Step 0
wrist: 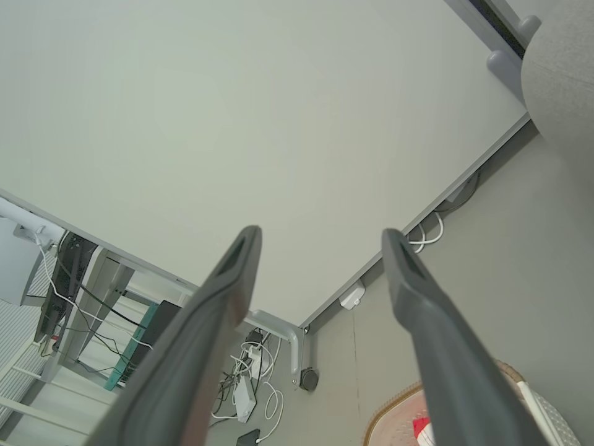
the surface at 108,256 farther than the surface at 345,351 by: 24.0 cm
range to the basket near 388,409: 47.7 cm
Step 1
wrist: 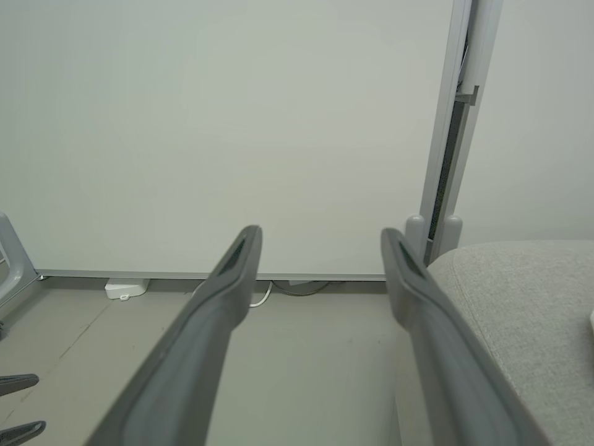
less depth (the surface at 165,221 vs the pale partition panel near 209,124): The pale partition panel near 209,124
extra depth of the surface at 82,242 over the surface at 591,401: 57.5 cm
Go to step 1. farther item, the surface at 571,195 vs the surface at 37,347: The surface at 37,347
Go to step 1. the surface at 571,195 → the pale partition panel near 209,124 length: 74.3 cm
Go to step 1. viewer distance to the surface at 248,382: 58.5 cm
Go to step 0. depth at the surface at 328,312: 109.6 cm
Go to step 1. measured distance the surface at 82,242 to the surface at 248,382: 51.0 cm
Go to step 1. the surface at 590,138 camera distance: 50.6 cm
